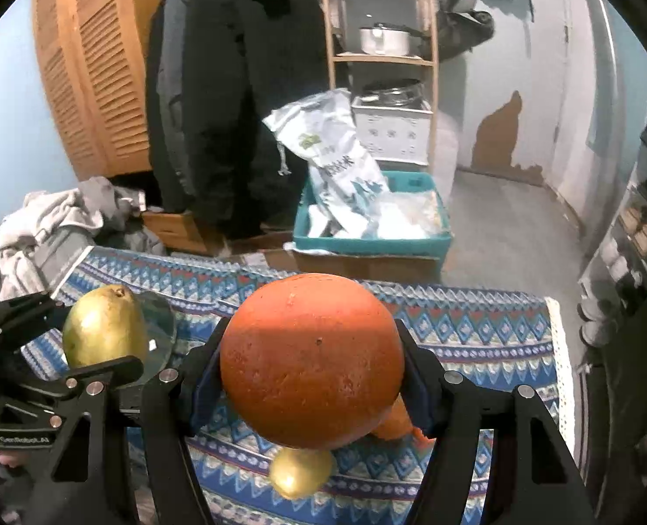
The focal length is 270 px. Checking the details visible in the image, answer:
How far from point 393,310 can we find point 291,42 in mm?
675

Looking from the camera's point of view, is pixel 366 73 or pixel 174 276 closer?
pixel 174 276

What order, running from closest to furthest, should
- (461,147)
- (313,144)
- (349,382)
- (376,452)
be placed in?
(349,382)
(376,452)
(313,144)
(461,147)

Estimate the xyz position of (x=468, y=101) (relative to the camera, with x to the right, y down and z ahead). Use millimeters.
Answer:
(820, -880, 1137)

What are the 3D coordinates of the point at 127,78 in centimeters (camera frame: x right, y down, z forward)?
(-59.6, -56.4, 51.3)

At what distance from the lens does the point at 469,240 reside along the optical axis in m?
1.035

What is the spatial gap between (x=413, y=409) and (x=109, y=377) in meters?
0.146

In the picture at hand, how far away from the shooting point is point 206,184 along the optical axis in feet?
2.021

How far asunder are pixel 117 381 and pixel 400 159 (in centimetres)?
78.8

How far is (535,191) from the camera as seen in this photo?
1.277 m

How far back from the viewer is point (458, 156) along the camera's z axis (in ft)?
4.616

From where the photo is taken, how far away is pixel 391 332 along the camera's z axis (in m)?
0.085

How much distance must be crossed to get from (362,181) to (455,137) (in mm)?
601

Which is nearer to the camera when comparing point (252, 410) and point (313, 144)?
point (252, 410)

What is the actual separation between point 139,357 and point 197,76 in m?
0.608

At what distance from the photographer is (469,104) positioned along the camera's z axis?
1151 mm

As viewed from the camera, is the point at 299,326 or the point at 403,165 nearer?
the point at 299,326

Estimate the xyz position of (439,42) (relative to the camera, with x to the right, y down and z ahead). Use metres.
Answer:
(0.341, -0.617, 0.517)

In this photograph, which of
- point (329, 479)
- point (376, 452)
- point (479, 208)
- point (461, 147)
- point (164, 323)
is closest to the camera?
point (329, 479)

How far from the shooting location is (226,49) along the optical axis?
1.453ft

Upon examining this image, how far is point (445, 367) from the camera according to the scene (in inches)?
13.49

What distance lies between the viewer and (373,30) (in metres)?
0.521
